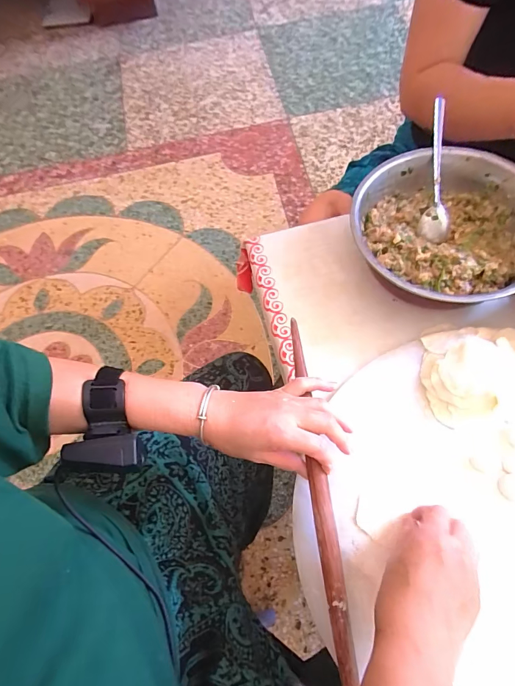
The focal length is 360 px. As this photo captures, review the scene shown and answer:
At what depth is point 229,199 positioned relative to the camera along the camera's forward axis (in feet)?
5.040

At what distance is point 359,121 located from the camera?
170.3 cm

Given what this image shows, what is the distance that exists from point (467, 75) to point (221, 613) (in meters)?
0.823

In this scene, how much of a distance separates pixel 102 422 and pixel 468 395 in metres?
0.378

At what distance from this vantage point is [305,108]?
1810mm

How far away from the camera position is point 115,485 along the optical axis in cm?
42.2

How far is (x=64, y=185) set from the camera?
1610 millimetres

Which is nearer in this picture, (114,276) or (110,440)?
(110,440)

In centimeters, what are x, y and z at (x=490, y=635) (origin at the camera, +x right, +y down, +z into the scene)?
(22.1, 27.6, 28.7)

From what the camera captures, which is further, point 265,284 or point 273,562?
point 273,562

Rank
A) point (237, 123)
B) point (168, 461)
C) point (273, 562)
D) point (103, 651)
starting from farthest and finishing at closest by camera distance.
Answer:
point (237, 123)
point (273, 562)
point (168, 461)
point (103, 651)

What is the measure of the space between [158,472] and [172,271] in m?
1.024

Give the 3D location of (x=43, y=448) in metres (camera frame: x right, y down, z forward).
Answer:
(-0.213, 0.109, 0.359)

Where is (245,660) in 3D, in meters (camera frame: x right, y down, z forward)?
(-0.014, 0.368, 0.360)

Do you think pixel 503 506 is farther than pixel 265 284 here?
No

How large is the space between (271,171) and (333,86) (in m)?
0.578

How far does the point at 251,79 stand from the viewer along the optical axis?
6.256 ft

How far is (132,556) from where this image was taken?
359mm

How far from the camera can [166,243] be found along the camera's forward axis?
1447mm

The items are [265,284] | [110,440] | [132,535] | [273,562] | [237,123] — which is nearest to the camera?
[110,440]

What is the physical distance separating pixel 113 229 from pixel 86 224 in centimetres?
11.6

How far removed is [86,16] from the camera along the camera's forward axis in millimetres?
2108

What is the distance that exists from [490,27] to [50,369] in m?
0.931
